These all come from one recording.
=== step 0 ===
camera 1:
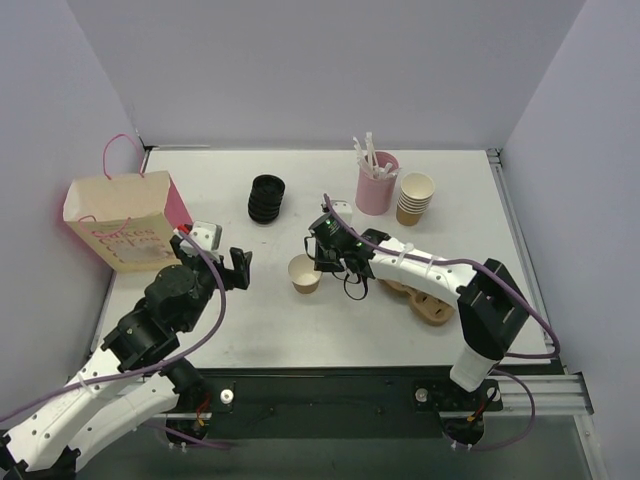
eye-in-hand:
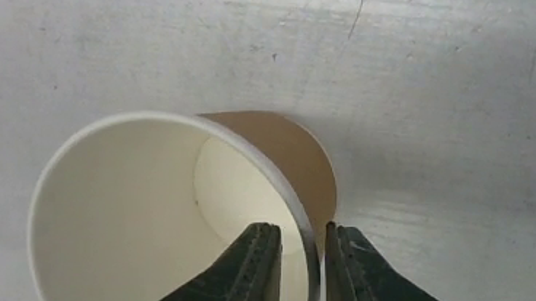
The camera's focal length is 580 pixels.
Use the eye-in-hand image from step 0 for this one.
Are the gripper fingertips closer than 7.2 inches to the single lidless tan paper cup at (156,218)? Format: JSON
{"estimate": true}
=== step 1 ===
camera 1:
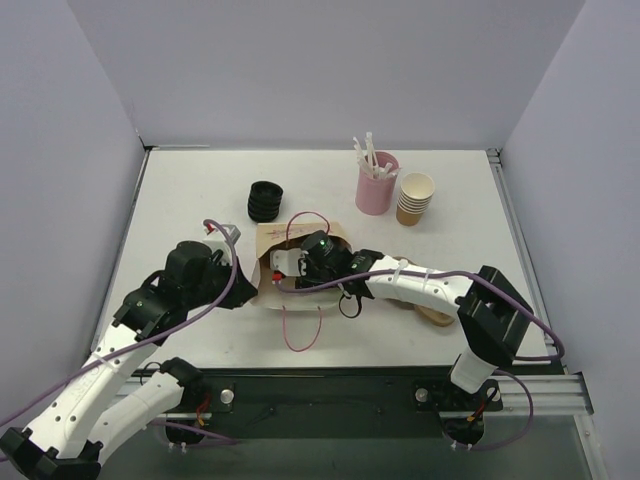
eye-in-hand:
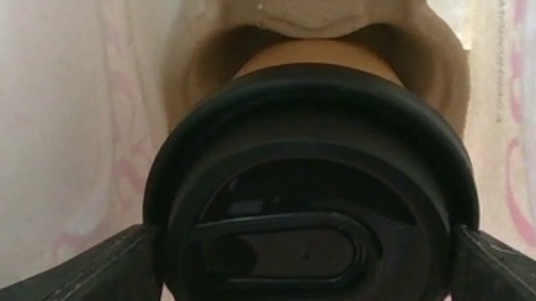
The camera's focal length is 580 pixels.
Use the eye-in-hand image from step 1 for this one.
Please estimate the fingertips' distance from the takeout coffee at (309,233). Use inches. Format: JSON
{"estimate_in": 0.8}
